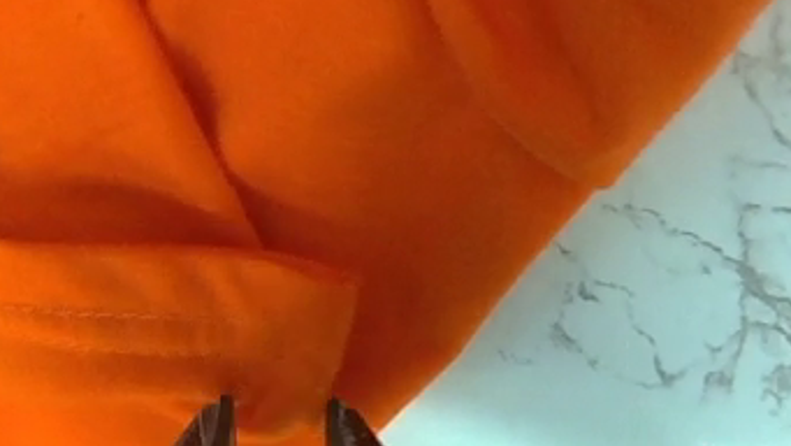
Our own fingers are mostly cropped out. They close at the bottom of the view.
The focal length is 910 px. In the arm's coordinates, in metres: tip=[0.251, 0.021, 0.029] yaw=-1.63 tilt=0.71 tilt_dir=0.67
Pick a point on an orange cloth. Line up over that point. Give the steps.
Orange cloth: at (45, 94)
Spot straight below the gripper: (296, 411)
Offset right in the image ≈ -0.047 m
Offset up in the image ≈ 0.050 m
Image right, in the arm's axes = (cos(yaw), sin(yaw)) = (cos(-1.63), sin(-1.63)) = (-0.059, -0.998)
Image up, in the arm's axes = (-sin(yaw), cos(yaw)) = (0.998, -0.059)
Move = offset right · image right + offset up · image up = -0.047 · (-0.059, -0.998) + 0.050 · (0.998, -0.059) = (0.053, 0.044) m
Target = tip + move = (0.251, 0.021) + (0.053, 0.044) = (0.304, 0.065) m
Distance to move = √(0.053² + 0.044²) = 0.069 m
Lined up before the move (within 0.02 m)? 0.069 ≥ 0.02, so no
